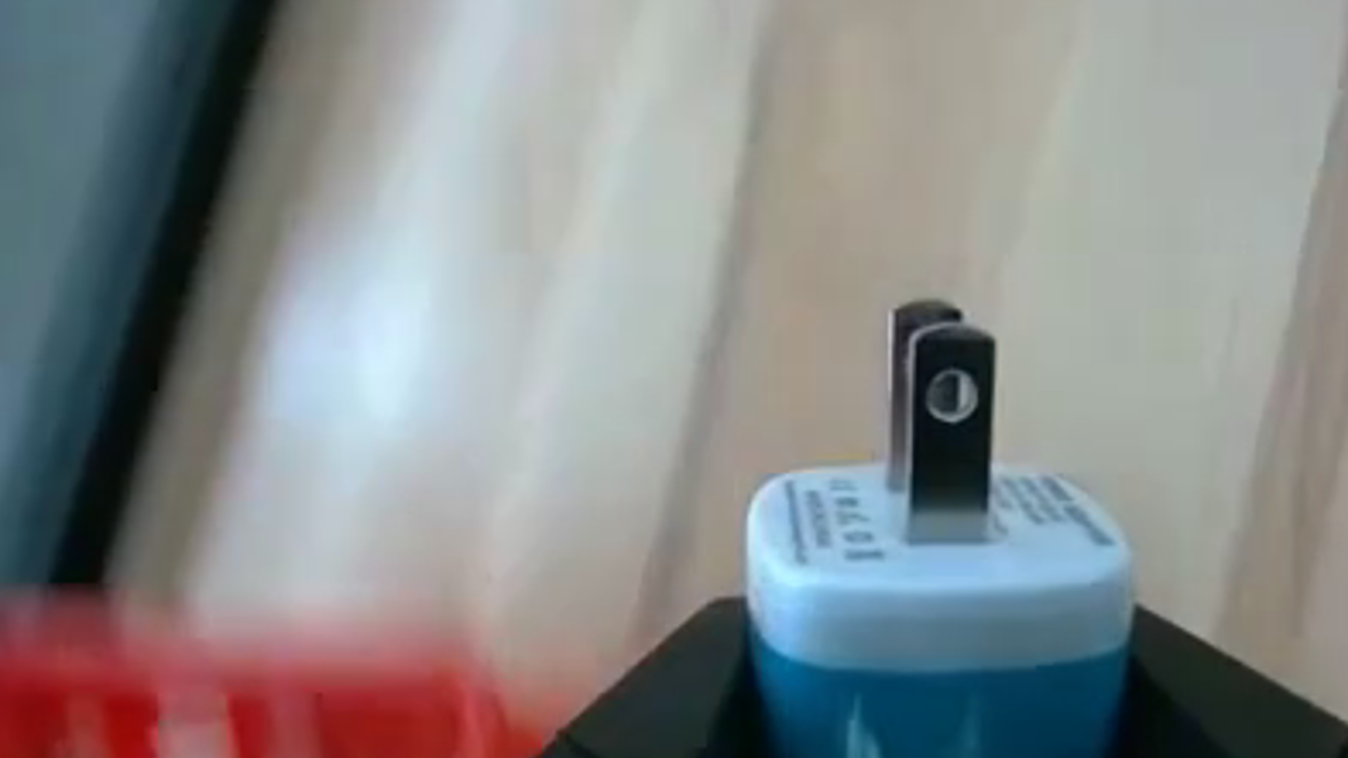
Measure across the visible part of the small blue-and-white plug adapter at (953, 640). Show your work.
True size ≈ 2.7 cm
Opposite edges: (752, 652), (1129, 630)
Size in the image = sqrt((1129 - 752)^2 + (652 - 630)^2) = 378 px
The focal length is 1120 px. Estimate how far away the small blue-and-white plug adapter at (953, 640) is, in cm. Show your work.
Distance from the camera = focal length * true size / size in the image = 1120 * 2.7 / 378 = 8.0 cm
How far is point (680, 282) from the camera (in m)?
0.206
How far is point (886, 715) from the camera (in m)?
0.078
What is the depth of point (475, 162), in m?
0.229
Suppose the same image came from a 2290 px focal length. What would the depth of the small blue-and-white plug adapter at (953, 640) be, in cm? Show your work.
Distance from the camera = focal length * true size / size in the image = 2290 * 2.7 / 378 = 16.4 cm
